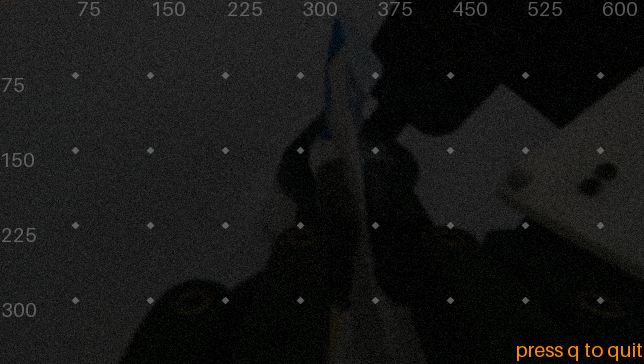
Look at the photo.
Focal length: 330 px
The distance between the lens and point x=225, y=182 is 252 millimetres.
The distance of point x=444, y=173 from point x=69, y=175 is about 313 millimetres.
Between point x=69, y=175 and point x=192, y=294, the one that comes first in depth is point x=192, y=294.
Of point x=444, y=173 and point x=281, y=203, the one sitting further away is point x=444, y=173.
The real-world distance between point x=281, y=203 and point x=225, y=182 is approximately 71 millimetres.
